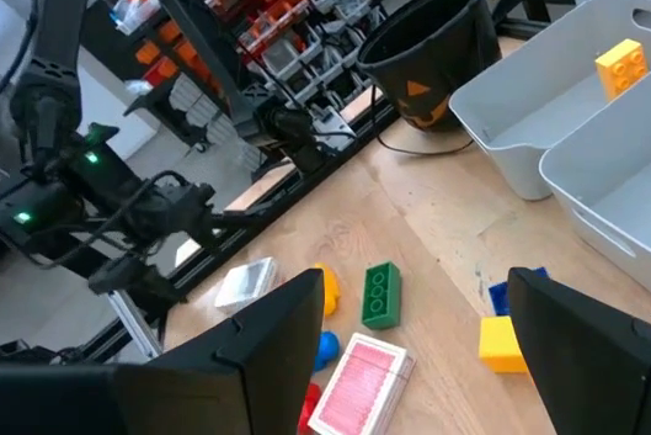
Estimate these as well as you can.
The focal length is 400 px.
Quick one, camera's view: which side of the yellow block at x=501, y=356 is farther from the gripper, left or right? right
Was the camera aimed too far right to have the yellow block at x=501, y=356 centred? no
